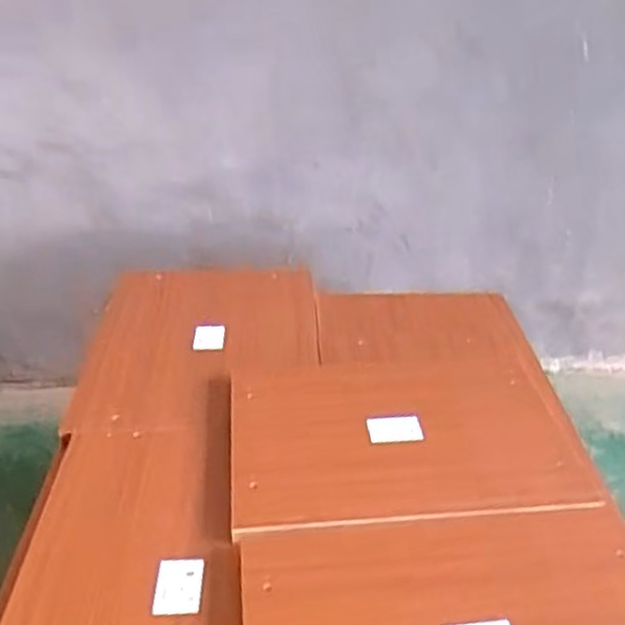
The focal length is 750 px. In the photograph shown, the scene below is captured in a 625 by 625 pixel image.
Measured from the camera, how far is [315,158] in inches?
65.60

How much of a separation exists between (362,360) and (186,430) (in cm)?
25.5

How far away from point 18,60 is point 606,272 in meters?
1.428

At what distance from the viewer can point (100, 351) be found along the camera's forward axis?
104.8 cm

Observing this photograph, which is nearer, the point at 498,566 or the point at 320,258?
the point at 498,566

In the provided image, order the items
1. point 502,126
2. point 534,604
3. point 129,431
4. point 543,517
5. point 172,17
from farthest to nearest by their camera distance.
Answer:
point 502,126 → point 172,17 → point 129,431 → point 543,517 → point 534,604

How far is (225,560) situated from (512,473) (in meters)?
0.322

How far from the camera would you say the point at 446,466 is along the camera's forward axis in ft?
2.730

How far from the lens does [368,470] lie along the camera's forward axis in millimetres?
830

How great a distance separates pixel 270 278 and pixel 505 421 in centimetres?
51.3

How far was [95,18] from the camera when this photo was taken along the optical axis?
59.58 inches

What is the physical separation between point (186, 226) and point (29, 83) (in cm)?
42.6

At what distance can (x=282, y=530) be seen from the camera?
74.8cm

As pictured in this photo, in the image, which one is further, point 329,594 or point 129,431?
point 129,431

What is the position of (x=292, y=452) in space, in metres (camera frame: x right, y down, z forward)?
(-0.022, 0.161, 0.859)

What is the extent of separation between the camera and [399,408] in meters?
0.921

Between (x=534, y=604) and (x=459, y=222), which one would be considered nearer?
(x=534, y=604)

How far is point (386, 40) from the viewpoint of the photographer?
5.164 ft

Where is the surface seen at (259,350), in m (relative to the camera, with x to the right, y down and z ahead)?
(-0.073, 0.054, 1.047)

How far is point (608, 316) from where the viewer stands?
1.960 m

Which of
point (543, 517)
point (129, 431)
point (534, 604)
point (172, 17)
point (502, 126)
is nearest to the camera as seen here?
point (534, 604)

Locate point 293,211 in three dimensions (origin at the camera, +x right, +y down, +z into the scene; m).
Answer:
(-0.041, -0.232, 1.722)
